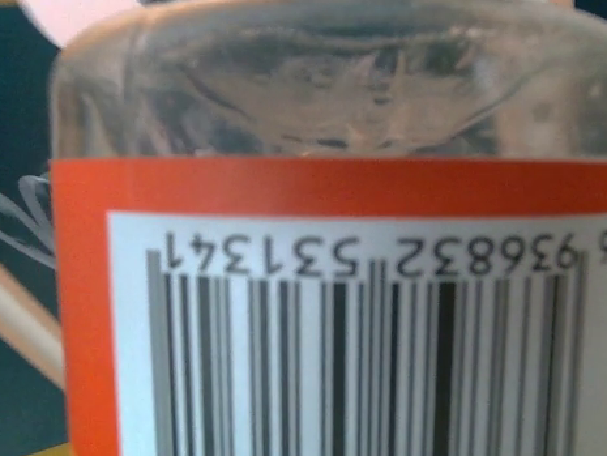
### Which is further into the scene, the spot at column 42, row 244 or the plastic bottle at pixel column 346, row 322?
the spot at column 42, row 244

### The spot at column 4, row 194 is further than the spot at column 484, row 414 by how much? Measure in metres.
about 0.248 metres

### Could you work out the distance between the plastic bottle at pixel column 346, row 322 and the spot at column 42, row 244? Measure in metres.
about 0.315 metres

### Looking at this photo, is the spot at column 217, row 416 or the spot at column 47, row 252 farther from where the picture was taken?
the spot at column 47, row 252

